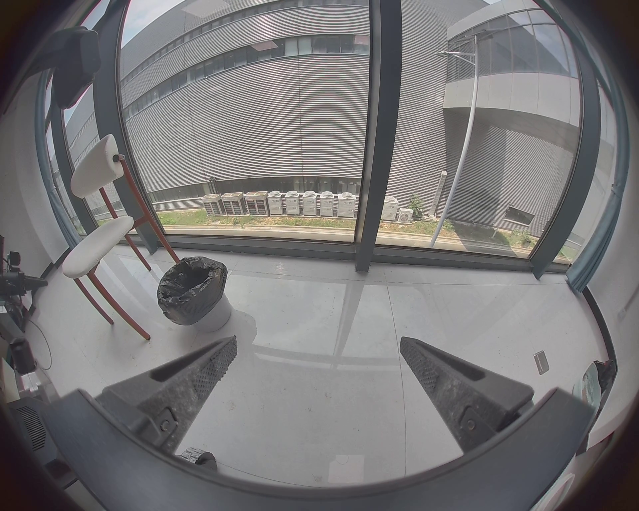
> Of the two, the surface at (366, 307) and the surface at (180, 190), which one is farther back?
Looks like the surface at (180, 190).
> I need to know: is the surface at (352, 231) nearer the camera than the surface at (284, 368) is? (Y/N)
N
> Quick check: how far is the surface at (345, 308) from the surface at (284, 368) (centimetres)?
Estimated: 33.5 cm.
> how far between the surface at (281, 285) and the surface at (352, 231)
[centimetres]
My estimate is 45.9 cm.
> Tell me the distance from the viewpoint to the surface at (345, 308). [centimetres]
Around 70.0 cm.
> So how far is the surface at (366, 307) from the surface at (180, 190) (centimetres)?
Straight line: 120.0 cm.
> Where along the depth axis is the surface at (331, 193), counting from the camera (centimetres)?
Around 78.2 cm.
